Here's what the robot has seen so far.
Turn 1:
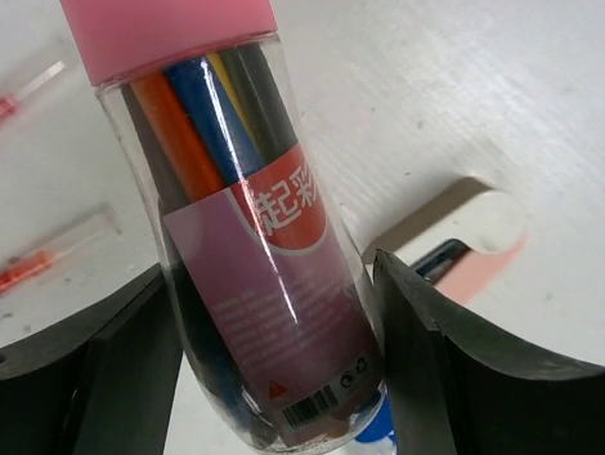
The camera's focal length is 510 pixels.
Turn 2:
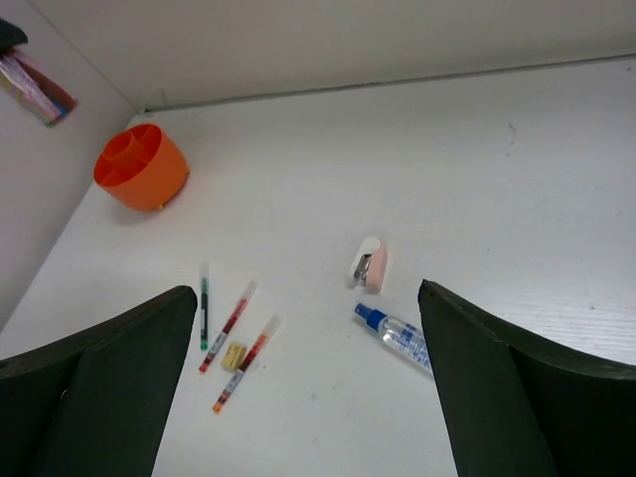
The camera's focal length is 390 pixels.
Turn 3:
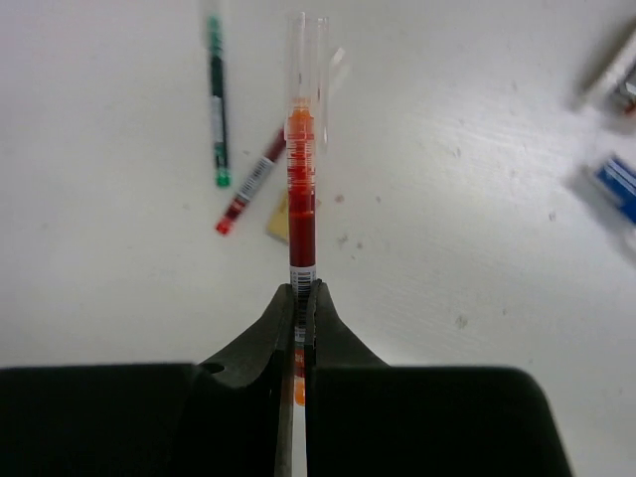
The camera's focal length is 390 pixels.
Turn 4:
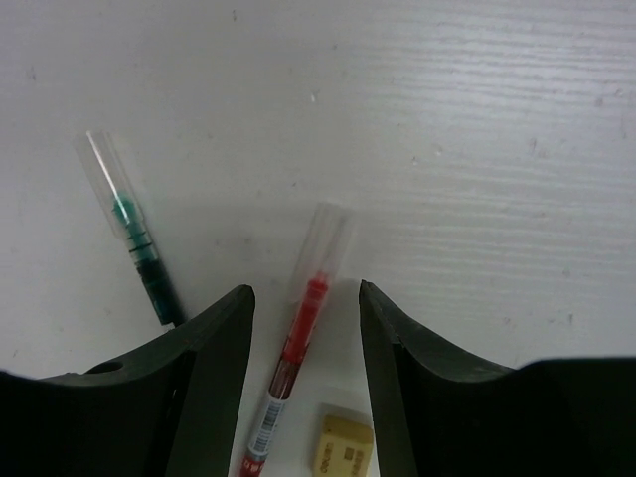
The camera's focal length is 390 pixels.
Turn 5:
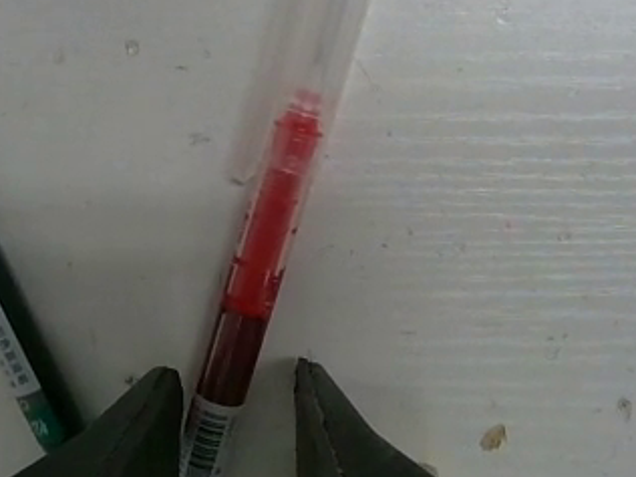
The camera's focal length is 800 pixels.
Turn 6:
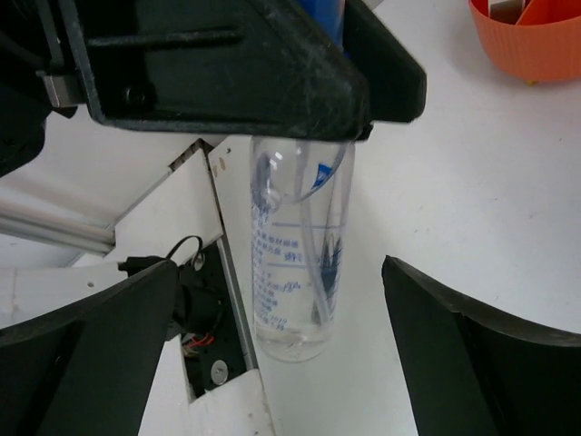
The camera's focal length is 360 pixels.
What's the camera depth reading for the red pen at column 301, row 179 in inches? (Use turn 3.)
5.4 in
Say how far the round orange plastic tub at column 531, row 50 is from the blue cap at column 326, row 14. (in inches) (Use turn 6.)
11.4 in
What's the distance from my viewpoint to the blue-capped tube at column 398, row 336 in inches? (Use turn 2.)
17.7 in
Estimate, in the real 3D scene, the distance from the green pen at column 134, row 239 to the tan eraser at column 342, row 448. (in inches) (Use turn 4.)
4.8 in
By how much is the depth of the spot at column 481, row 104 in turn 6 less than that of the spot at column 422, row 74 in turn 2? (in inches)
12.8 in
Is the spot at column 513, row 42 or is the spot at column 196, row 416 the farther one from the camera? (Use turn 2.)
The spot at column 513, row 42
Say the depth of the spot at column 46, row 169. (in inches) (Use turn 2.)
31.7 in
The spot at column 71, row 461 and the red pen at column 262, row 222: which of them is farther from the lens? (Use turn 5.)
The red pen at column 262, row 222
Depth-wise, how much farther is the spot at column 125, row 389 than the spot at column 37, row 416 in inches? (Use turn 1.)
1.2 in
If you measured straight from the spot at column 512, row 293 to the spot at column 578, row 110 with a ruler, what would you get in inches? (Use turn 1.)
3.3 in
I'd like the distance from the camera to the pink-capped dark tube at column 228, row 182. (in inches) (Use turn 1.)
4.1 in
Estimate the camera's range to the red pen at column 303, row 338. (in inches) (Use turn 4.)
6.3 in
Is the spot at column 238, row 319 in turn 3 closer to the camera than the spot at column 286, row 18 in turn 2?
Yes
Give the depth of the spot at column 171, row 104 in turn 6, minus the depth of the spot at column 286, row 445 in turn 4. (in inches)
-2.8 in
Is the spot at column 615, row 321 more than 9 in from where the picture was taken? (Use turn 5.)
No
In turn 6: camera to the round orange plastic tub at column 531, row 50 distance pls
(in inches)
11.5 in
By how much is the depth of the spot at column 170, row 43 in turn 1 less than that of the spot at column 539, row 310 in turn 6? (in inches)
7.7 in
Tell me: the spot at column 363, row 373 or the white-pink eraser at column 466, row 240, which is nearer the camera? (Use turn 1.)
The spot at column 363, row 373
